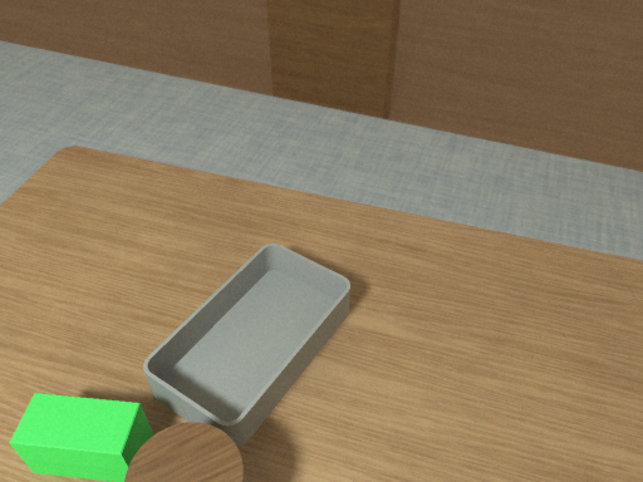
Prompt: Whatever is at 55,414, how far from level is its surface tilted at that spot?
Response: about 0°

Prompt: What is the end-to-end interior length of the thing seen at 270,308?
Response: about 0.12 m

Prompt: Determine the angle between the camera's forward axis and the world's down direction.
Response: about 45°

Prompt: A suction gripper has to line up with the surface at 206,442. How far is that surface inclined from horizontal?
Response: about 0°

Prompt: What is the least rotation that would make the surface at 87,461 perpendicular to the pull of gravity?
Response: about 90°

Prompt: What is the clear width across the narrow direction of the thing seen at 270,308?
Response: about 0.07 m

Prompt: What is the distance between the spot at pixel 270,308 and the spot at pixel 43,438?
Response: about 0.15 m

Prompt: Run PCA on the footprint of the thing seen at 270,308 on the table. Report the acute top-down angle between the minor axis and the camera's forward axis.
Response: about 56°

